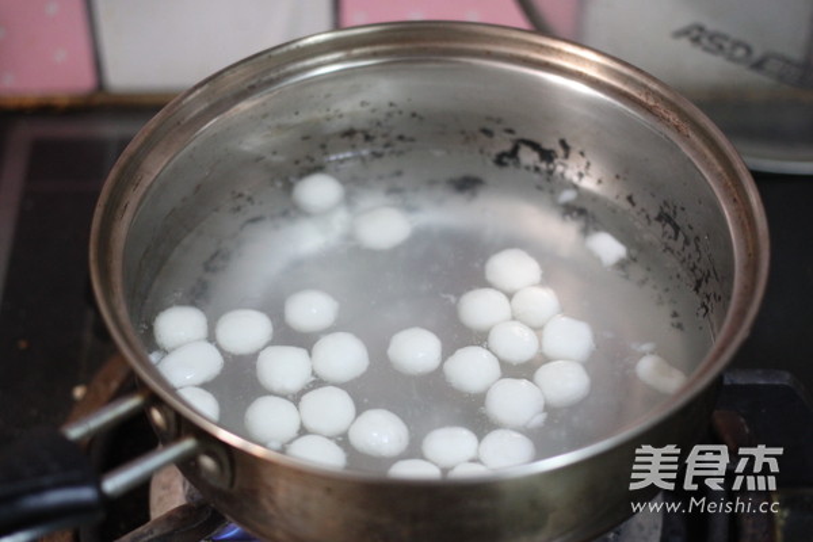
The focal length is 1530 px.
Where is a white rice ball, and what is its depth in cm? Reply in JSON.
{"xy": [191, 365], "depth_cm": 48.7}
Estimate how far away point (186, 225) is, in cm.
51.1
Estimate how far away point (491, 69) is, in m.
0.499
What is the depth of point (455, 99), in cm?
52.3
